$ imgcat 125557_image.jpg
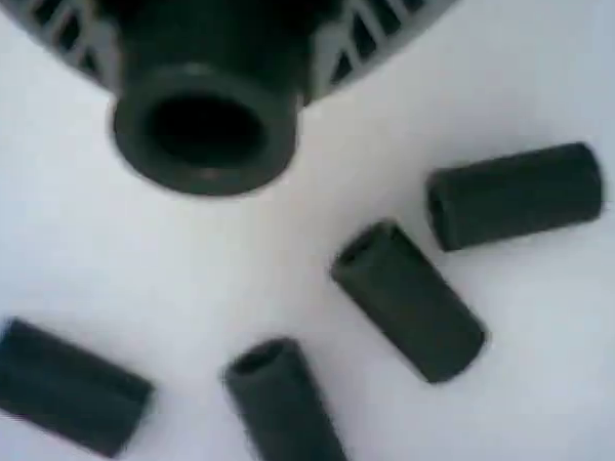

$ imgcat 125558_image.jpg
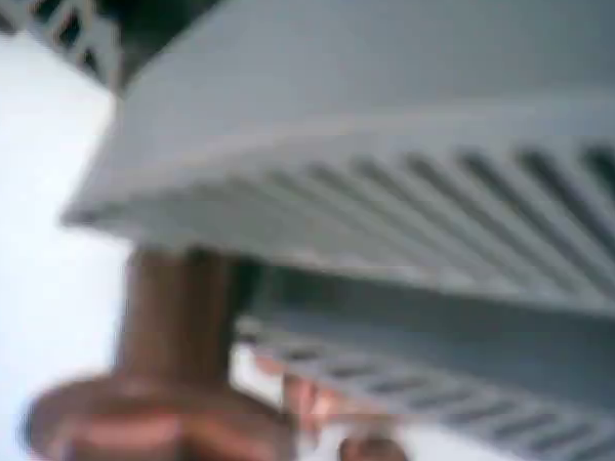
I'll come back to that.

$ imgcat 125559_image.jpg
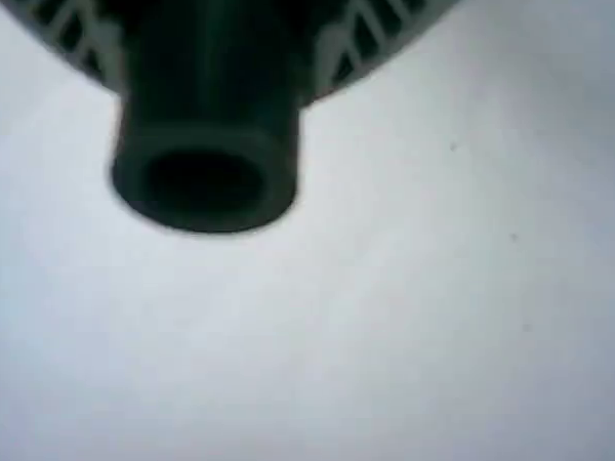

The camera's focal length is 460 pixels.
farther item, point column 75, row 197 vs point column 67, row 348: point column 67, row 348
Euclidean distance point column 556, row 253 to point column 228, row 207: 0.191m
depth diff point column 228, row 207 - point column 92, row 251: -0.149m
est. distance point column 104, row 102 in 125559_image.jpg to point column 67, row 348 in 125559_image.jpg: 0.134m
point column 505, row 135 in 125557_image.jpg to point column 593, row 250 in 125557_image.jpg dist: 0.070m
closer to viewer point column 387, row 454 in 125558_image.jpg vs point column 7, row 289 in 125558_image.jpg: point column 387, row 454 in 125558_image.jpg
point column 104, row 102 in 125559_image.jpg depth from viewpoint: 0.189m
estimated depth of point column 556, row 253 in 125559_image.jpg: 0.214m
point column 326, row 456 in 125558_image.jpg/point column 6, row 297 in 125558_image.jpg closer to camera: point column 326, row 456 in 125558_image.jpg
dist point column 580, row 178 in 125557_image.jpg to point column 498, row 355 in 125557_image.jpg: 0.085m
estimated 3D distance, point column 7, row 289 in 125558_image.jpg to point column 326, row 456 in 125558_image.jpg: 0.175m
